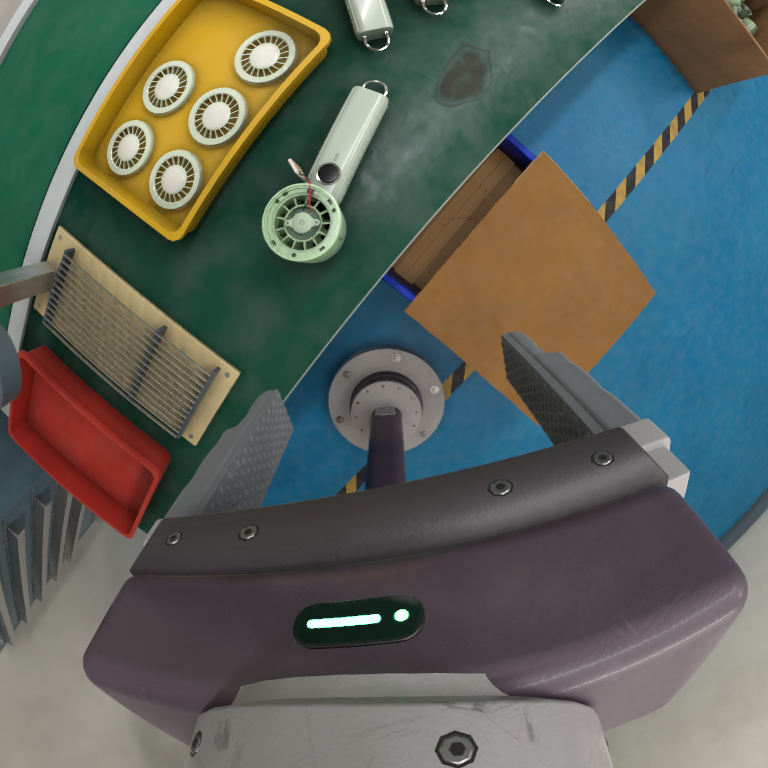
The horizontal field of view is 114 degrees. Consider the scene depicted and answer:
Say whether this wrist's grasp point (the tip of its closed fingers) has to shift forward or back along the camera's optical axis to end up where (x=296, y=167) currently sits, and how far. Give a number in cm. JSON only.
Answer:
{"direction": "forward", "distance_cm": 8.1}

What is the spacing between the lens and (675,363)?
1.159 metres

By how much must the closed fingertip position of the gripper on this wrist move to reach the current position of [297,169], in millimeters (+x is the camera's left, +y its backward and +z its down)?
(72, -79, -168)

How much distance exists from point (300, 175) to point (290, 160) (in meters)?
0.019

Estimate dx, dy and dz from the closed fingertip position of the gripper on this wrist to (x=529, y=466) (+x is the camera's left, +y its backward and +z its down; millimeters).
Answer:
(-24, 117, 16)

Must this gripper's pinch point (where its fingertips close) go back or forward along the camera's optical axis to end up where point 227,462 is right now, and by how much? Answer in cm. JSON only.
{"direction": "back", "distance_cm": 5.9}

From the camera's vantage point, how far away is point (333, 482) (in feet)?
4.451

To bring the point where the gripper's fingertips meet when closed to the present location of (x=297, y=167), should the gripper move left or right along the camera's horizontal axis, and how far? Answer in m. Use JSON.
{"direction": "left", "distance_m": 0.074}

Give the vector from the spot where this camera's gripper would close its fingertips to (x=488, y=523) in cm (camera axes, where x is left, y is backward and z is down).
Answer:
(-1.3, 12.7, 2.3)

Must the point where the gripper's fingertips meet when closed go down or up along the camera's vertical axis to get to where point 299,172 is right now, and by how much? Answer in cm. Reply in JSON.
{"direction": "up", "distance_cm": 16.6}

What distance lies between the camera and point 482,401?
48.21 inches

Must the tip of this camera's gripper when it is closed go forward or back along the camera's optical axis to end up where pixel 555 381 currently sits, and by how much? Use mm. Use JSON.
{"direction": "back", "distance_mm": 66}

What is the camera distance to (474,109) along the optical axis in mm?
284

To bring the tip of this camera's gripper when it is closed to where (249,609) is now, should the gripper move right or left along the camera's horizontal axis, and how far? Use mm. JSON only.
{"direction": "left", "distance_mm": 26}

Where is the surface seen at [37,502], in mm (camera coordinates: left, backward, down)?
(668, -504, 228)

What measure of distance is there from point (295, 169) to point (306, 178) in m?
0.014

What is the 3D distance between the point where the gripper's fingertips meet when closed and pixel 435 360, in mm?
1001

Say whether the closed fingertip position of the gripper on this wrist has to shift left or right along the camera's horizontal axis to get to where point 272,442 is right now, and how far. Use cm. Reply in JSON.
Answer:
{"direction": "left", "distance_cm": 5.4}

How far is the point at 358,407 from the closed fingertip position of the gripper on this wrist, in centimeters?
93.5
